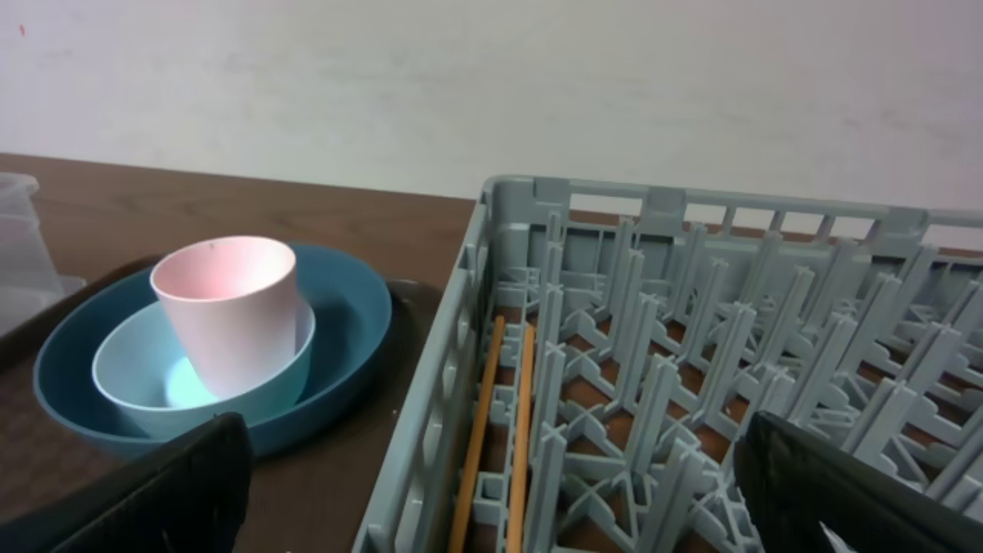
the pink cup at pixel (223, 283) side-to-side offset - Left by 16.8 centimetres
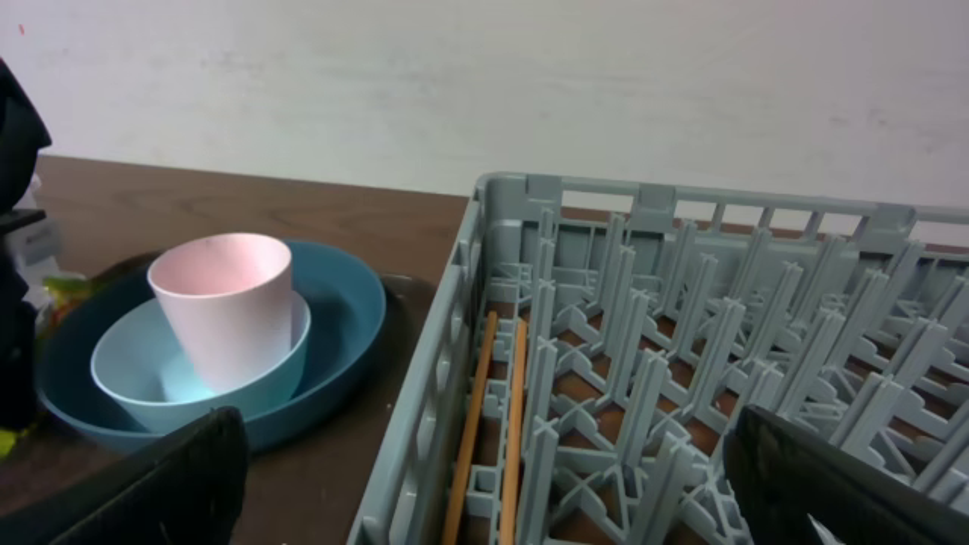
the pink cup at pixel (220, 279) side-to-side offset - Left by 16.8 centimetres
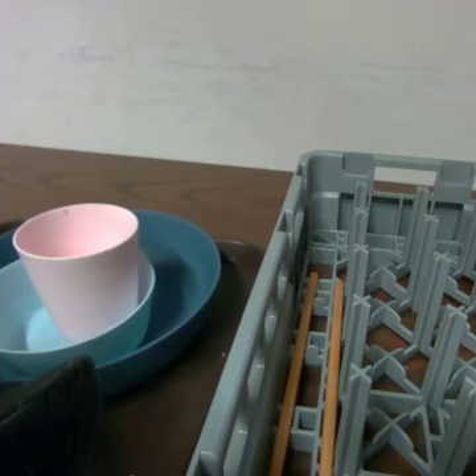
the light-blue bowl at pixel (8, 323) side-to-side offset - Left by 21.2 centimetres
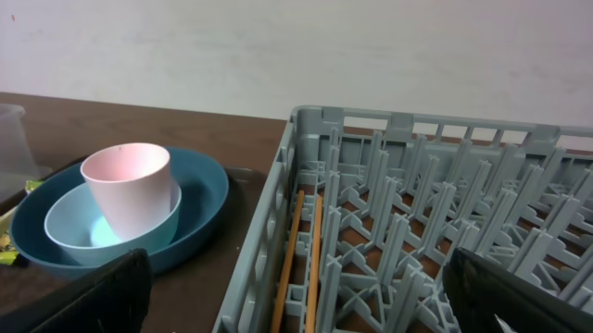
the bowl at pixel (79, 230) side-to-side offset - Left by 21.1 centimetres
